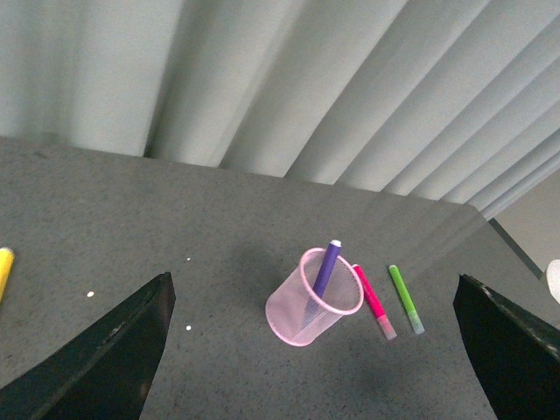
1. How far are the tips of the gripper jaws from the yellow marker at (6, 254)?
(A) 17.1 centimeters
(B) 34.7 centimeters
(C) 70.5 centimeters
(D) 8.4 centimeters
(B)
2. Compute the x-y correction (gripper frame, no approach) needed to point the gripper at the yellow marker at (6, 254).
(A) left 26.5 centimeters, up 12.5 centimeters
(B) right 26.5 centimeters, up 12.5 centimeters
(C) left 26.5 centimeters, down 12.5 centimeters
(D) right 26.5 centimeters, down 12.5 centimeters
(C)
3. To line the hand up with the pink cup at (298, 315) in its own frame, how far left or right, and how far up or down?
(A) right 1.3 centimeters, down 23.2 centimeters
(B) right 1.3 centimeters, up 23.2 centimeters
(A)
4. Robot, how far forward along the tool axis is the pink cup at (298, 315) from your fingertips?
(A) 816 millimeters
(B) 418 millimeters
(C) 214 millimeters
(C)
